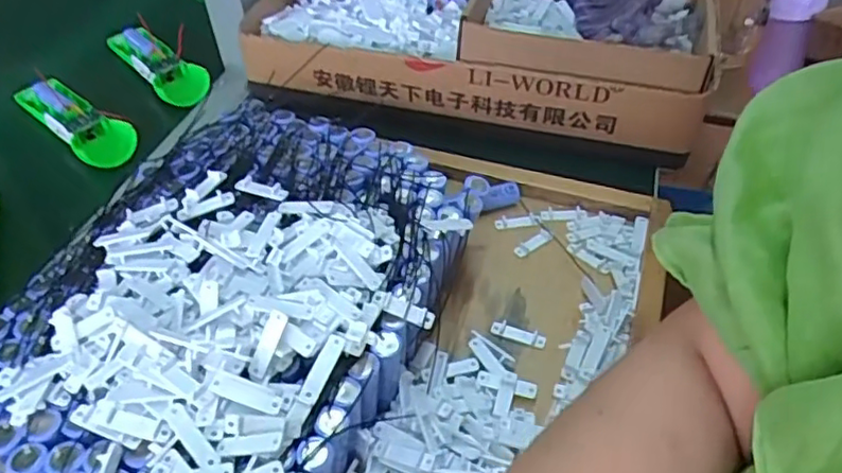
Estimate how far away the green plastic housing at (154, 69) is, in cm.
70.9
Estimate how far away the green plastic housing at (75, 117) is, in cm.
63.1
